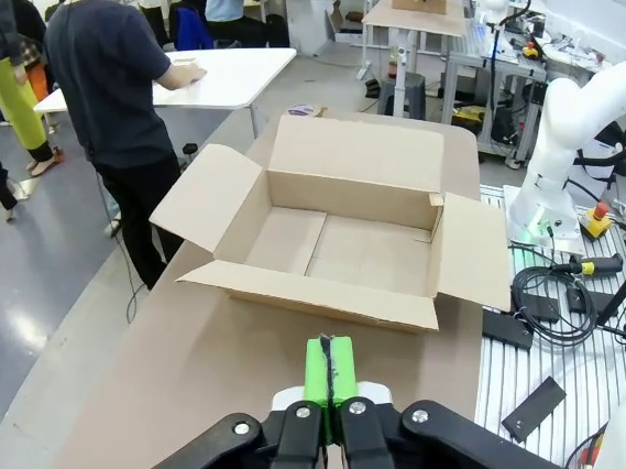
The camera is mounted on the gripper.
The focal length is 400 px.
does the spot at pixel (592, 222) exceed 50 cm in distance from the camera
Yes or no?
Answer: yes
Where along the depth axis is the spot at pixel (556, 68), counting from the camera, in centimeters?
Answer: 189.4
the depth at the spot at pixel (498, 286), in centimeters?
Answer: 56.5
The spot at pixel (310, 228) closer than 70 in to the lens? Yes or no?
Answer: yes
